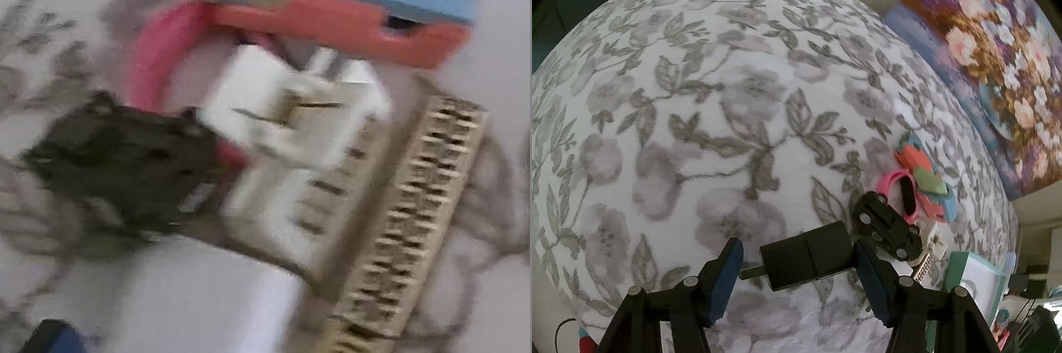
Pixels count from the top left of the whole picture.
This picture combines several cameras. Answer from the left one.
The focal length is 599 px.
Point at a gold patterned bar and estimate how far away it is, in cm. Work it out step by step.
Location: (404, 239)
Endpoints: (367, 230), (435, 260)
Span in pixels = √((435 − 367)² + (260 − 230)²) = 74 px
Real span ≈ 1.8 cm
Depth = focal length × real span / span in pixels = 599 × 1.8 / 74 = 14.6 cm
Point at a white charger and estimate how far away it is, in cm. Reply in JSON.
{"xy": [201, 346], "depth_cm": 12.9}
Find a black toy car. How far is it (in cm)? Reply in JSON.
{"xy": [132, 171], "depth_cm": 14.0}
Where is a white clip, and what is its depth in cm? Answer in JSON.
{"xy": [297, 132], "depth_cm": 13.2}
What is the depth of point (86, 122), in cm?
16.2
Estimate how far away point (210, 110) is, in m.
0.133
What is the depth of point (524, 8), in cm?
18.6
